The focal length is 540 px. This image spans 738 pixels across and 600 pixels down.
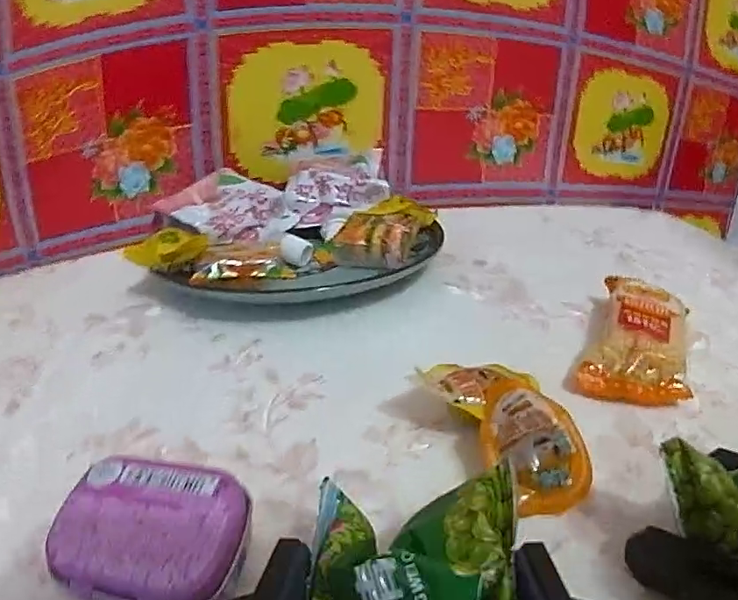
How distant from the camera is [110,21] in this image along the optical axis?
0.304m

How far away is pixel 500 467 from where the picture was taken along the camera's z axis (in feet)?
0.380

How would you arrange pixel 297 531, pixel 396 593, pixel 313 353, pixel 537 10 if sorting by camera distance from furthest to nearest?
1. pixel 537 10
2. pixel 313 353
3. pixel 297 531
4. pixel 396 593

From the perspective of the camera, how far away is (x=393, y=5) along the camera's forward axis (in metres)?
0.358

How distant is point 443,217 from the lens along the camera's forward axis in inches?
15.84

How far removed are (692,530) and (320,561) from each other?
0.099 meters

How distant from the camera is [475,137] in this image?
425 mm

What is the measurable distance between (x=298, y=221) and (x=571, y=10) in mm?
298

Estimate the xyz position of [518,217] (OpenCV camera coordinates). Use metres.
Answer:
(0.115, -0.067, 0.407)

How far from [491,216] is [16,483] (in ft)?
1.177

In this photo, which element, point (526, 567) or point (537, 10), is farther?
point (537, 10)

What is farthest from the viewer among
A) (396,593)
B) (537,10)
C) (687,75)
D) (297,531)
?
(687,75)

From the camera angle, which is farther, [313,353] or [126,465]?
[313,353]

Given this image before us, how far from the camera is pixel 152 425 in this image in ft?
0.617

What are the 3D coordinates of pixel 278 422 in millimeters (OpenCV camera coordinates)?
(-33, 44, 190)

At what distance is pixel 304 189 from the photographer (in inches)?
13.53

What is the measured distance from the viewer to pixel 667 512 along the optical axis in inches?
5.77

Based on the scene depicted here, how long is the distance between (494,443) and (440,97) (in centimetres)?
32.0

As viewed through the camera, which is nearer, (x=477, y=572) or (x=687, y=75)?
(x=477, y=572)

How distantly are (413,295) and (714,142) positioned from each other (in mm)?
447

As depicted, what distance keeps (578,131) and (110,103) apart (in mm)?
382

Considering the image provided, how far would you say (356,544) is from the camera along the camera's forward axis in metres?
0.107

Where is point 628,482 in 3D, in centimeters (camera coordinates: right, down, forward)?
(8.9, 6.0, 16.0)
